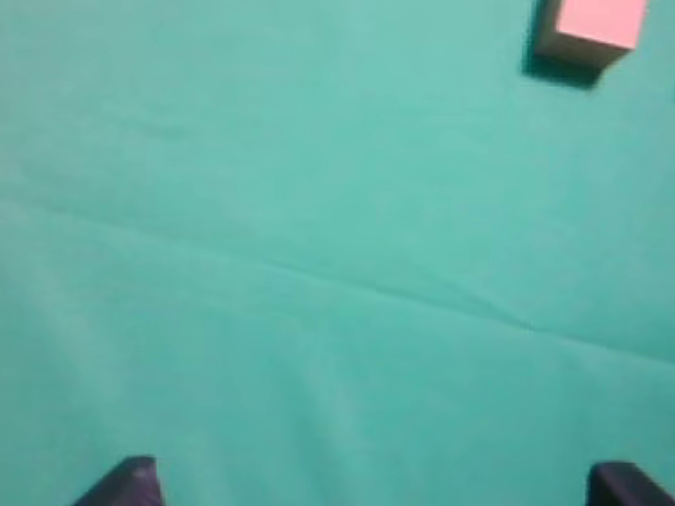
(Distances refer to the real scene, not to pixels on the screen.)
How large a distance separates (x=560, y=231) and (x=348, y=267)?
0.086 m

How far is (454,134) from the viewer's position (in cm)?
34.8

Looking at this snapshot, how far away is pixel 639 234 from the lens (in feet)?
1.149

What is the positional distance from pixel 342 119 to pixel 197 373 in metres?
0.112

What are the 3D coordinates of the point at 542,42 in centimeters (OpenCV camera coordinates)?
(8.0, -8.3, 34.4)

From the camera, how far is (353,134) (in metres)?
0.345

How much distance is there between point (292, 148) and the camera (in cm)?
34.3

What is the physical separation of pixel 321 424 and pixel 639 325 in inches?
5.21

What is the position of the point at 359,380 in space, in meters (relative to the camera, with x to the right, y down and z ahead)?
(0.008, 0.049, 0.340)

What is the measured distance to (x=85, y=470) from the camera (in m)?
0.331

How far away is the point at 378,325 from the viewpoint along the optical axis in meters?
0.341

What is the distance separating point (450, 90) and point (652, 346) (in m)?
0.130

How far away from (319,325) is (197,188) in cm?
7.0

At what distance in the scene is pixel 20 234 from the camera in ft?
1.094

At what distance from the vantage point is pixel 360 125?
34.6 cm

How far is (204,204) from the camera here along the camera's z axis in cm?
34.0

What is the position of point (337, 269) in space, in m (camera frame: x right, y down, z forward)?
(0.000, 0.006, 0.342)

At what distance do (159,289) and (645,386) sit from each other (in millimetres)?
194
